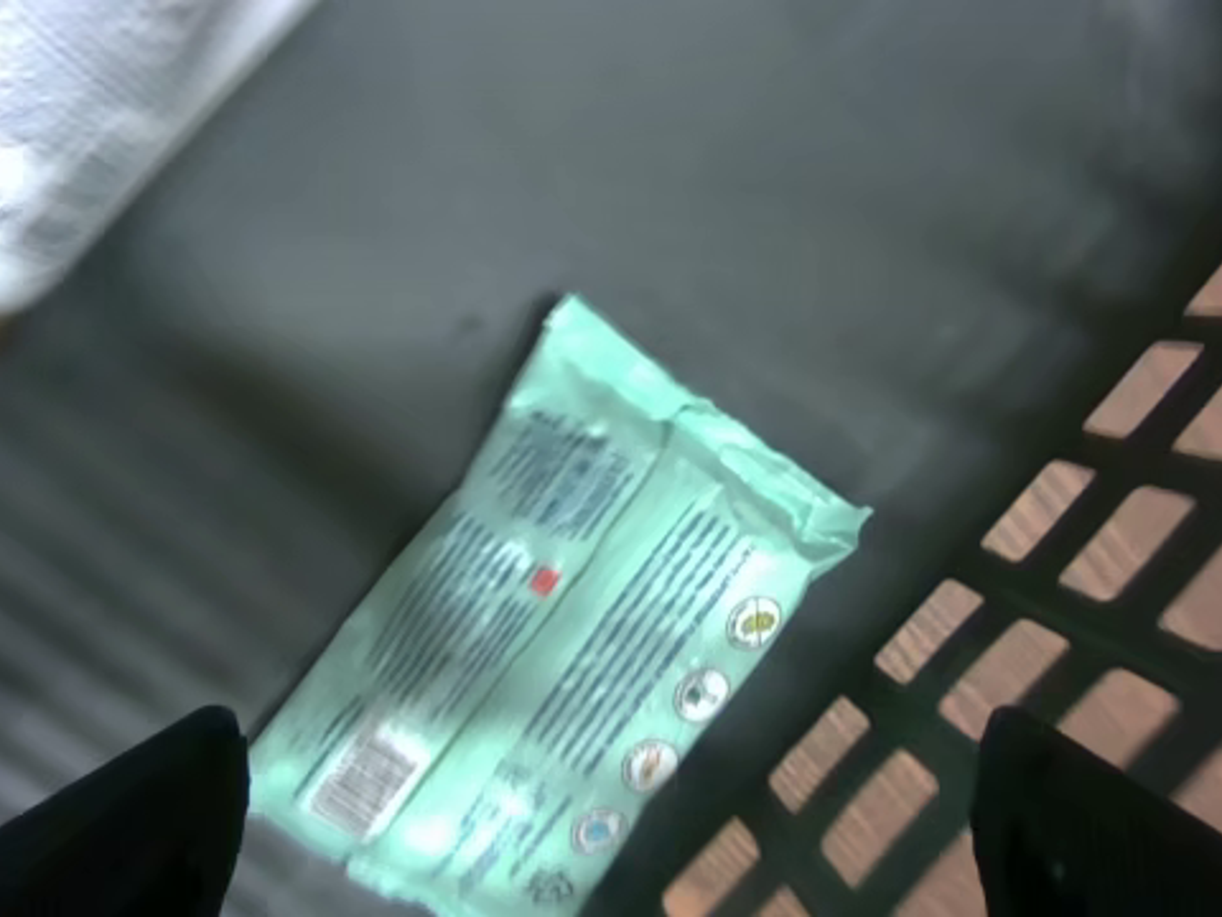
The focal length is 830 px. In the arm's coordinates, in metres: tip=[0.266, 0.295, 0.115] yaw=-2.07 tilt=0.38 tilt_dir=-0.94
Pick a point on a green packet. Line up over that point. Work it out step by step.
Green packet: pixel (538, 658)
Where the gripper would land: (527, 573)
Offset right in the picture: about 0.002 m
Offset up in the picture: about -0.019 m
Picture right, in the arm's axes = (cos(yaw), sin(yaw)) = (cos(-2.07), sin(-2.07)) = (-0.479, -0.878)
Picture up, in the arm's axes = (-sin(yaw), cos(yaw)) = (0.878, -0.479)
Move = offset right * picture right + offset up * picture up = 0.002 * (-0.479, -0.878) + (-0.019) * (0.878, -0.479) = (-0.018, 0.007) m
Target = tip + move = (0.266, 0.295) + (-0.018, 0.007) = (0.248, 0.302) m
Distance to move = sqrt((-0.018)^2 + 0.007^2) = 0.019 m
Lined up before the move (within 0.02 m)? 0.019 < 0.02, so yes
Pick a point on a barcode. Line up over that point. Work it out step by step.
Barcode: pixel (365, 788)
Where the gripper would land: (527, 573)
Offset right in the picture: about -0.035 m
Offset up in the picture: about -0.049 m
Picture right, in the arm's axes = (cos(yaw), sin(yaw)) = (cos(-2.07), sin(-2.07)) = (-0.479, -0.878)
Picture up, in the arm's axes = (-sin(yaw), cos(yaw)) = (0.878, -0.479)
Move = offset right * picture right + offset up * picture up = -0.035 * (-0.479, -0.878) + (-0.049) * (0.878, -0.479) = (-0.026, 0.054) m
Target = tip + move = (0.266, 0.295) + (-0.026, 0.054) = (0.240, 0.349) m
Distance to move = sqrt((-0.026)^2 + 0.054^2) = 0.060 m
Lined up before the move (within 0.02 m)? 0.060 >= 0.02, so no
